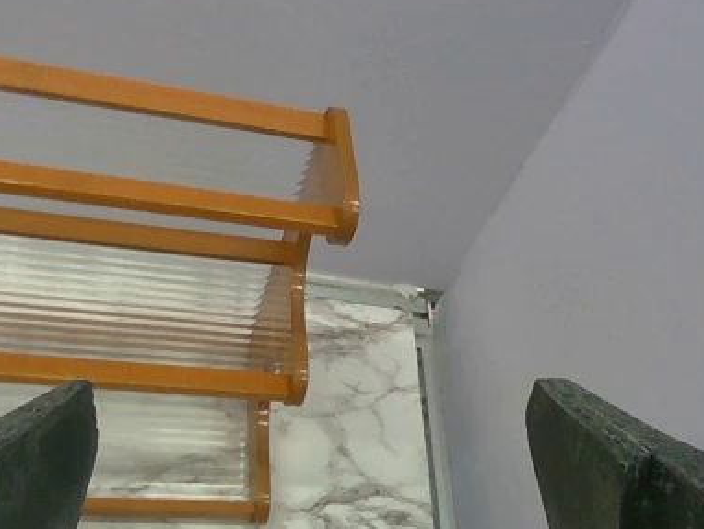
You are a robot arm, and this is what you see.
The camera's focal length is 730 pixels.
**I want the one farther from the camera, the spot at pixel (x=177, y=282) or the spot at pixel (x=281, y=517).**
The spot at pixel (x=177, y=282)

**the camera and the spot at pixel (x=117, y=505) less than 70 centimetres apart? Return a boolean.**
True

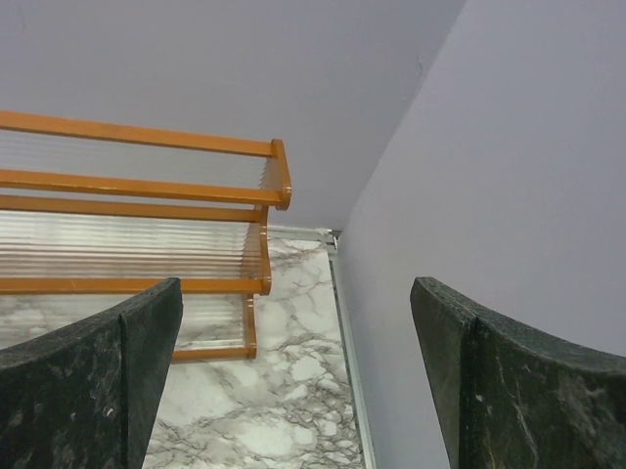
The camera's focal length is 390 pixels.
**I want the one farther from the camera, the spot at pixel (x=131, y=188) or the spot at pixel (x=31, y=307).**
The spot at pixel (x=31, y=307)

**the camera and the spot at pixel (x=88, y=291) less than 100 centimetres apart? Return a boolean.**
True

